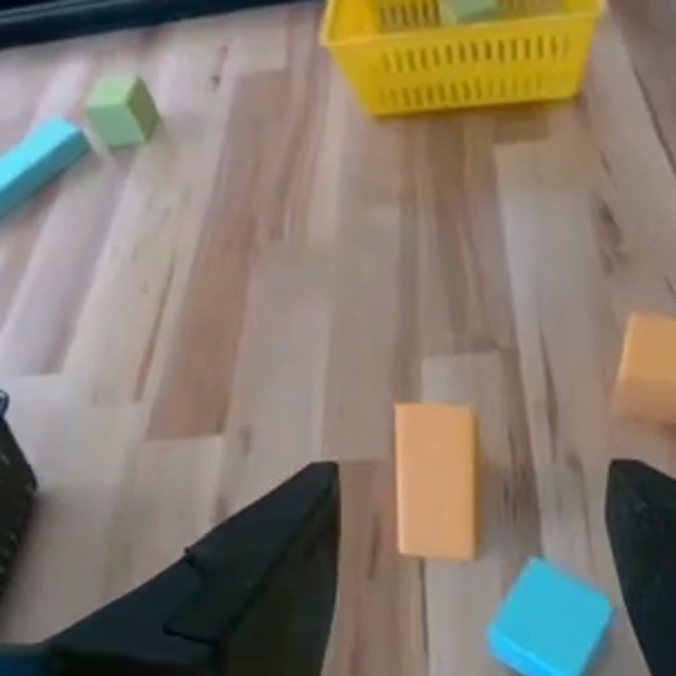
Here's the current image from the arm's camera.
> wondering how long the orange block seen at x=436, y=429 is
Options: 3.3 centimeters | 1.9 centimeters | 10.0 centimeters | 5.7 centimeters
5.7 centimeters
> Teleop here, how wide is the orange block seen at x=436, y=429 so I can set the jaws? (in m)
0.030 meters.
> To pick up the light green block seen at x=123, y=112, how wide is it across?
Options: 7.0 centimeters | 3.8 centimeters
3.8 centimeters
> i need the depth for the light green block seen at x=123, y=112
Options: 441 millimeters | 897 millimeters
441 millimeters
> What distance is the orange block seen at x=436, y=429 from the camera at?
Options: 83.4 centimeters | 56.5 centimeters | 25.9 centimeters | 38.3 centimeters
25.9 centimeters
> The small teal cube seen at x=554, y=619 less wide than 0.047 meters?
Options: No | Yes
Yes
